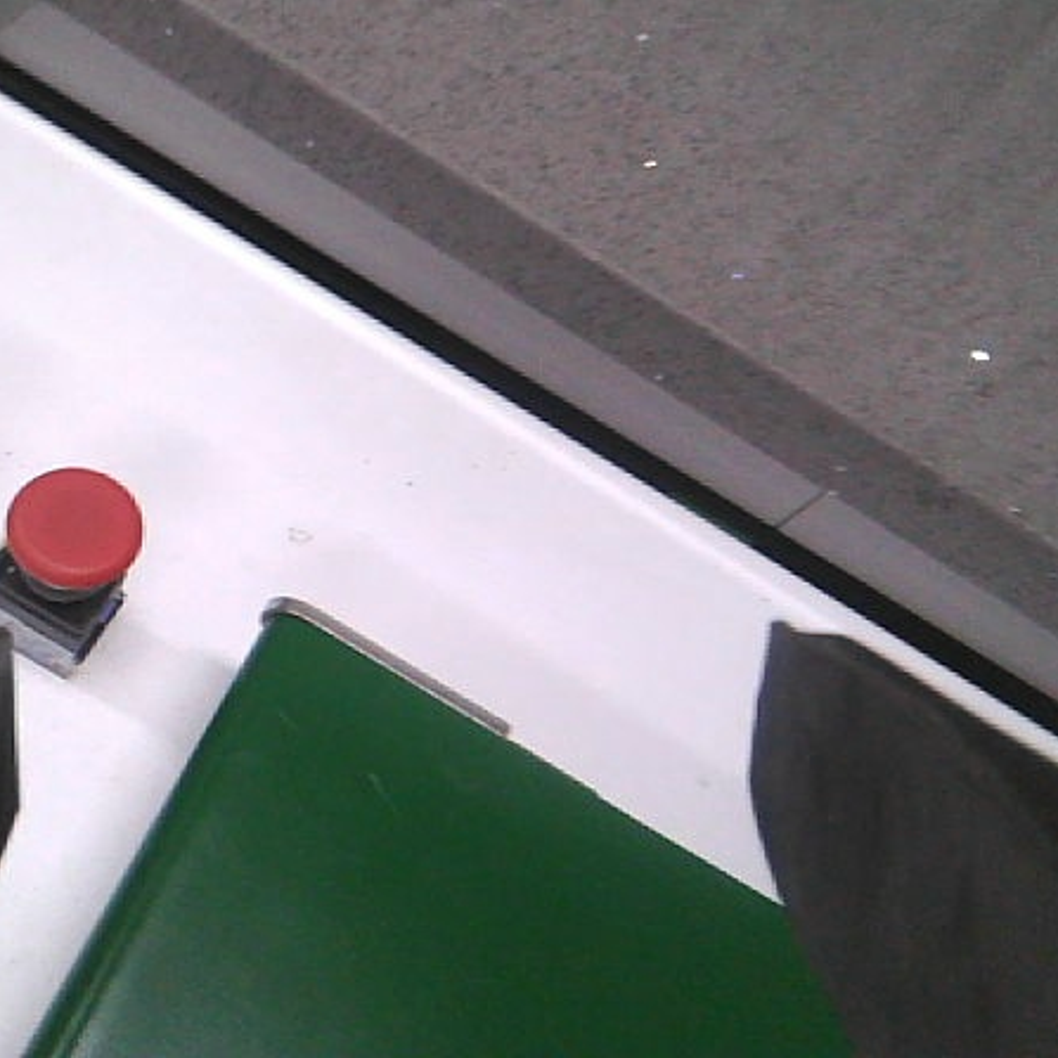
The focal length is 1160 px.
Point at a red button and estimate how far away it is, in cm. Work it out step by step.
Location: (74, 524)
Edge pixels: (8, 529), (140, 529)
Size in the image = 140 − 8 = 132 px
True size ≈ 3.6 cm
Distance from the camera = focal length × true size ÷ size in the image = 1160 × 3.6 ÷ 132 = 31.6 cm
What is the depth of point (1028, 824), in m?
0.073
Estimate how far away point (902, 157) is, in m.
0.562
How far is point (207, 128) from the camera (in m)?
0.490
